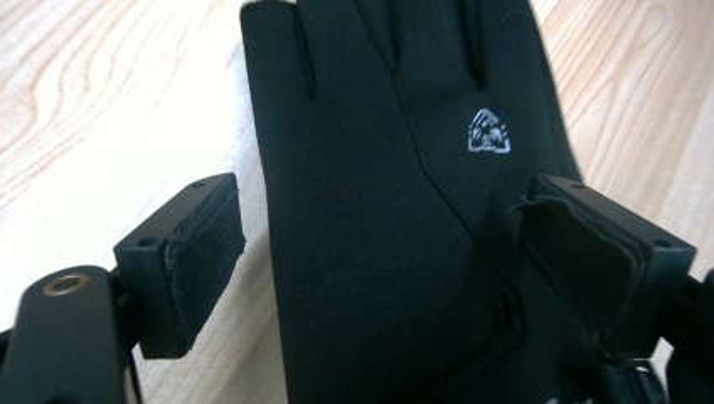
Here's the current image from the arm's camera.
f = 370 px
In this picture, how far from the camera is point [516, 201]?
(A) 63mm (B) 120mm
(B) 120mm
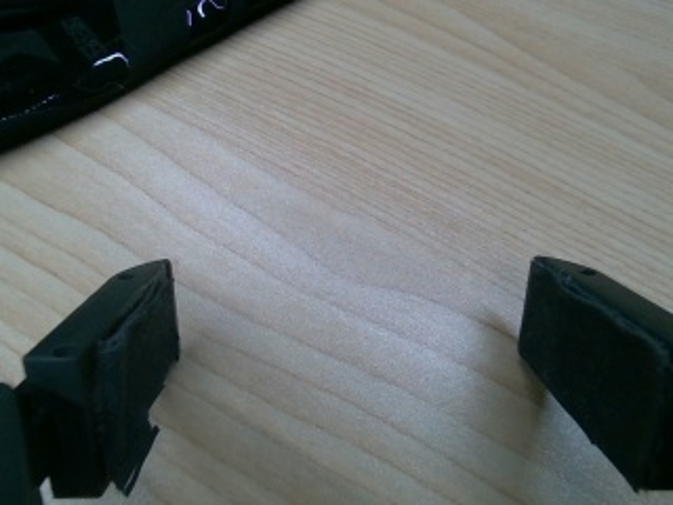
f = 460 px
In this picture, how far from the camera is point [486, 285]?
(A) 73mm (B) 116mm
(B) 116mm
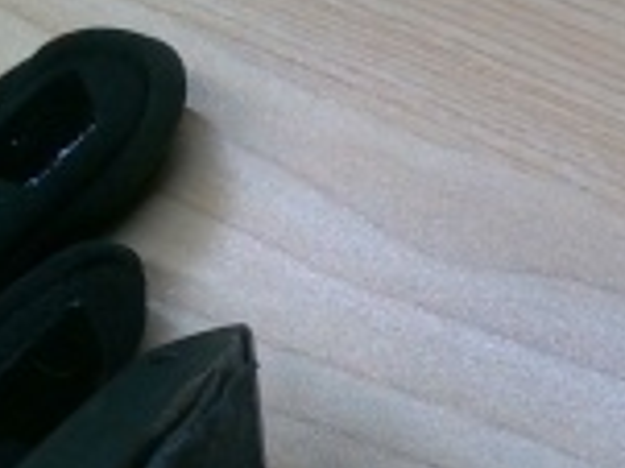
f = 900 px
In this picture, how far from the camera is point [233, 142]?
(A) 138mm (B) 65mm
(A) 138mm
